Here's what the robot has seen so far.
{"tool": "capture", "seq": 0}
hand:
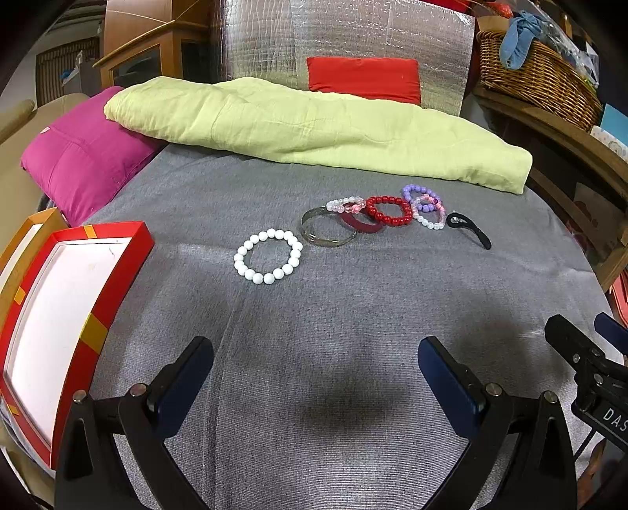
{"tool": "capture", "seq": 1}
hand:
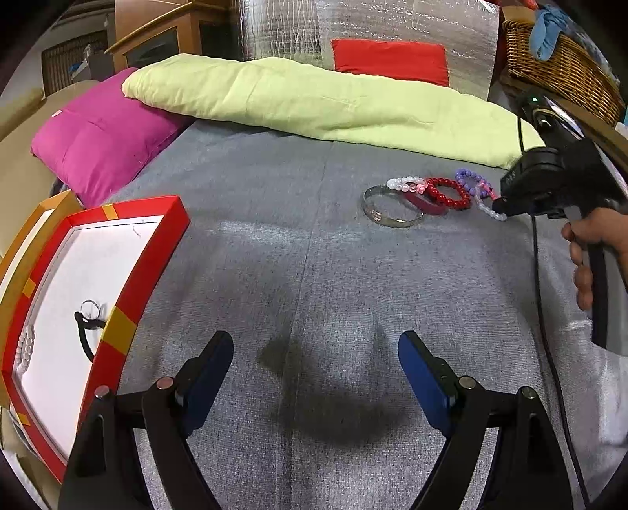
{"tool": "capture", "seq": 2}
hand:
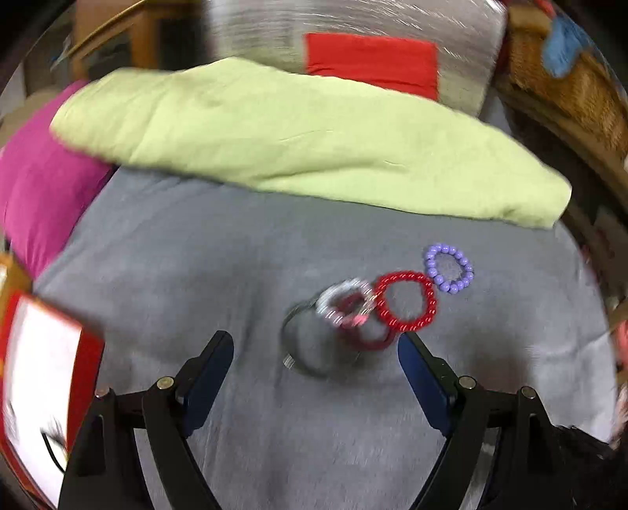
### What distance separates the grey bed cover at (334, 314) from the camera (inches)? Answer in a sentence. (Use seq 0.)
I'd say 7.0 inches.

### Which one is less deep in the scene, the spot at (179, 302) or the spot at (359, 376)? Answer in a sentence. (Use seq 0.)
The nearer one is the spot at (359, 376).

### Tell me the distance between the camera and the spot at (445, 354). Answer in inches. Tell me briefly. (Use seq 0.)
Roughly 3.4 inches.

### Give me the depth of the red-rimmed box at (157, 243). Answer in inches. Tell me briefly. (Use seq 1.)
Depth: 6.2 inches.

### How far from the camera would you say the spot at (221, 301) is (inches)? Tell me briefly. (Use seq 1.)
6.1 inches.

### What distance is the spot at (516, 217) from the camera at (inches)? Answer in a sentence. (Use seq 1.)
The camera is 8.4 inches from the spot at (516, 217).

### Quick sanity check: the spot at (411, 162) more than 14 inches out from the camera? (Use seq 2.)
No

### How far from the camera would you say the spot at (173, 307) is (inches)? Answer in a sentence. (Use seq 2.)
The camera is 7.0 inches from the spot at (173, 307).

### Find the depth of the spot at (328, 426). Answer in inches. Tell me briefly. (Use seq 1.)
Looks like 4.2 inches.

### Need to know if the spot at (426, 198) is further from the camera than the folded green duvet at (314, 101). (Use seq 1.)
No

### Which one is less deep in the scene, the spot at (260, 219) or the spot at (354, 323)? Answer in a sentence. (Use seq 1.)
The closer one is the spot at (354, 323).

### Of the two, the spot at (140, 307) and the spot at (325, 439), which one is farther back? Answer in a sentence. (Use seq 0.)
It would be the spot at (140, 307).

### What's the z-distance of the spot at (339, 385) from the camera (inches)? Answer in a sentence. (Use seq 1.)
Its depth is about 4.7 inches.

